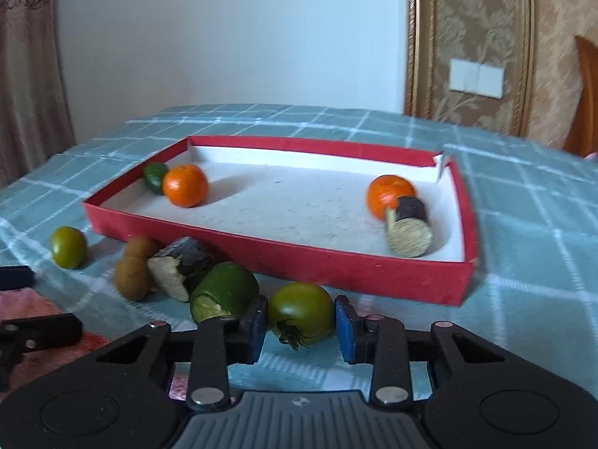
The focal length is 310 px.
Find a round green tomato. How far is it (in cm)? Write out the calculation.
Location: (299, 309)
Endpoints: (286, 285), (315, 342)
Size in the image = sqrt((315 - 286)^2 + (342 - 285)^2) = 64 px
Real size: about 2.9 cm
Depth = focal length * real size / size in the image = 310 * 2.9 / 64 = 14.0 cm
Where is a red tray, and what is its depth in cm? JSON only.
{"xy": [283, 211], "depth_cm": 27.9}
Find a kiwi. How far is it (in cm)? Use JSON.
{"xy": [131, 279], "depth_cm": 17.5}
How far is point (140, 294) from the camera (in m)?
0.18
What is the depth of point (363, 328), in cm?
9.7
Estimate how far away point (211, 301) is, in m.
0.16
